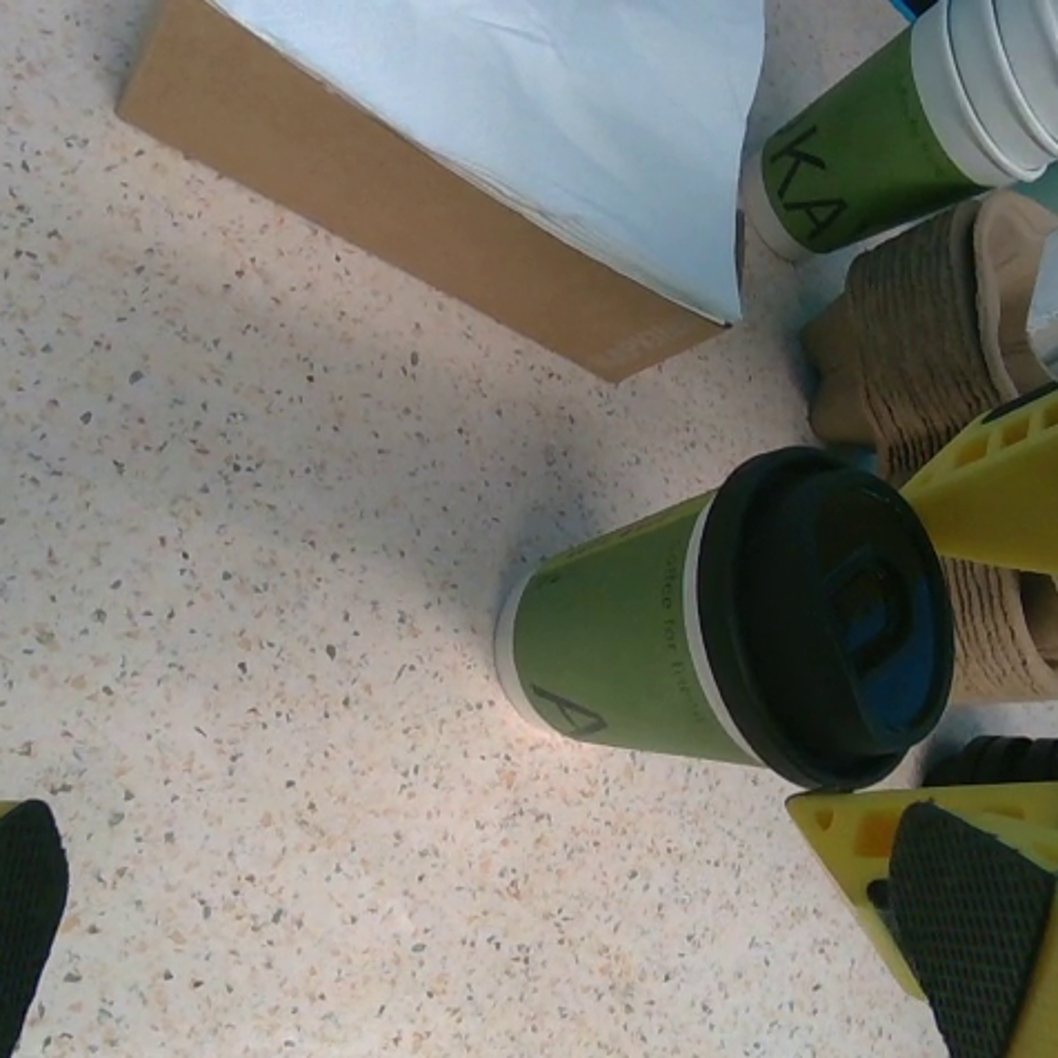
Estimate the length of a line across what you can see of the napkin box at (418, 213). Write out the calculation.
True size: about 19.8 cm
Endpoints: (143, 48), (661, 359)
Size in the image = sqrt((661 - 143)^2 + (359 - 48)^2) = 604 px
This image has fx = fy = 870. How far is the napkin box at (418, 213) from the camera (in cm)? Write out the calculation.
Depth = focal length * true size / size in the image = 870 * 19.8 / 604 = 28.5 cm
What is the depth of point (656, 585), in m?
0.224
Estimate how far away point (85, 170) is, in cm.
24.6
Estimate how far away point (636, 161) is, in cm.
29.4
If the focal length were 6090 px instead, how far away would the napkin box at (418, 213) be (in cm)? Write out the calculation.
Depth = focal length * true size / size in the image = 6090 * 19.8 / 604 = 199.6 cm
